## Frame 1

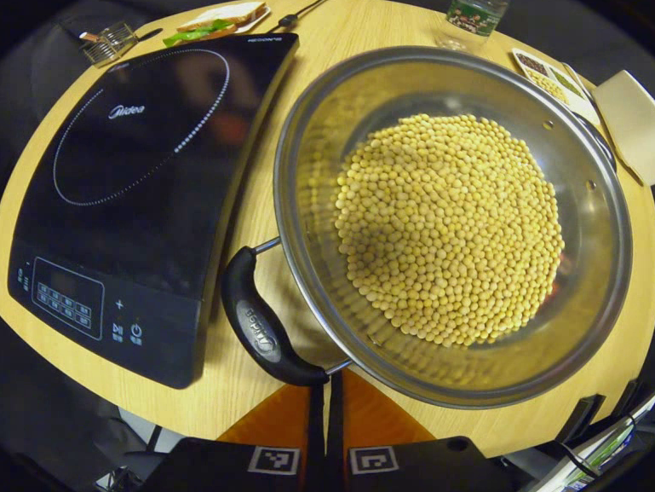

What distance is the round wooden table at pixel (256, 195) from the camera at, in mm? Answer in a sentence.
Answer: The image puts the round wooden table at pixel (256, 195) at a depth of 191 millimetres.
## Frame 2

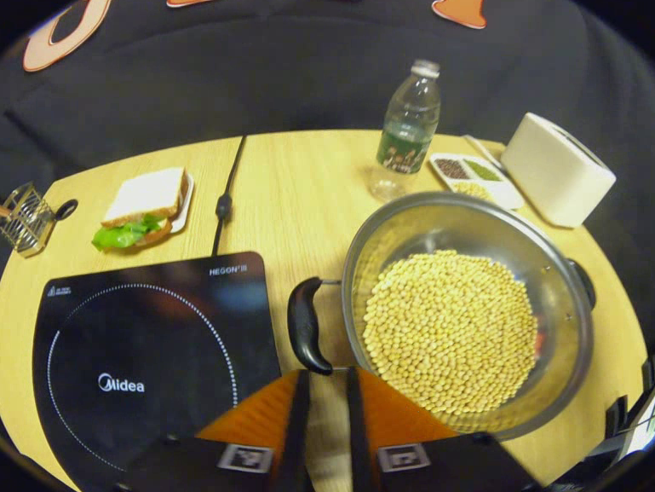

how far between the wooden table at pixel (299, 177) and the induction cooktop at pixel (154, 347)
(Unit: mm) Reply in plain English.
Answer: Straight-line distance, the wooden table at pixel (299, 177) to the induction cooktop at pixel (154, 347): 315 millimetres.
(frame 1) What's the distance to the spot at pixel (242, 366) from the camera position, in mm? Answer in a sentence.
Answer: The spot at pixel (242, 366) appears at a camera distance of 175 millimetres.
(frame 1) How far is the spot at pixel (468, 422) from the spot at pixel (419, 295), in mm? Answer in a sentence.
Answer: Measured in 3D, the distance from the spot at pixel (468, 422) to the spot at pixel (419, 295) is 159 millimetres.
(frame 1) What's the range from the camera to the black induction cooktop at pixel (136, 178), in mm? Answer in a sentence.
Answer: The z-distance from the camera to the black induction cooktop at pixel (136, 178) is 157 millimetres.
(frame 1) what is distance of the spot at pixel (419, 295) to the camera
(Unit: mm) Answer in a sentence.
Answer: The distance between the camera and the spot at pixel (419, 295) comes out to 184 millimetres.
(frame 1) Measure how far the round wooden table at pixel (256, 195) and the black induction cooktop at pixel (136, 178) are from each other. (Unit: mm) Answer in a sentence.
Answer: A string stretched from the round wooden table at pixel (256, 195) to the black induction cooktop at pixel (136, 178) would measure 96 millimetres.
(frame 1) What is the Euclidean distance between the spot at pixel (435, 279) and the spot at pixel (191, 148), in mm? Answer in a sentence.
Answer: The spot at pixel (435, 279) and the spot at pixel (191, 148) are 205 millimetres apart.
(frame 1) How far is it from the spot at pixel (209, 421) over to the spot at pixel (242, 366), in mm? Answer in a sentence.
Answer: The distance separating the spot at pixel (209, 421) and the spot at pixel (242, 366) is roughly 75 millimetres.
